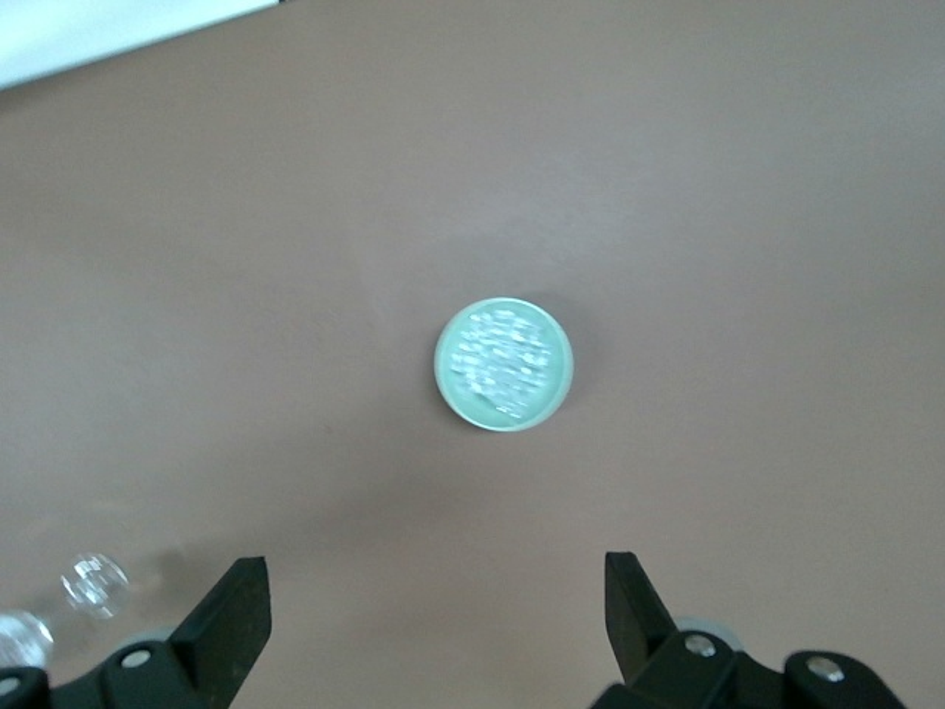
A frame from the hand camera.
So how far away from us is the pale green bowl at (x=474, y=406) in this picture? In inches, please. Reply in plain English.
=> I'd estimate 23.6 inches.
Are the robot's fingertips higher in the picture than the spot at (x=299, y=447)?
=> No.
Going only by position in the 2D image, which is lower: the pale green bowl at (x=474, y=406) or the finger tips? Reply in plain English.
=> In the 2D image, the finger tips appear lower than the pale green bowl at (x=474, y=406).
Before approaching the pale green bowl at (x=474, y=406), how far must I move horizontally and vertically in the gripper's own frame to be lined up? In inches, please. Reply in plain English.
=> The gripper should go 0.5 inches to the right and 1.7 inches down.
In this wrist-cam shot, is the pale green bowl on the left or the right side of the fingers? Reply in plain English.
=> Right!
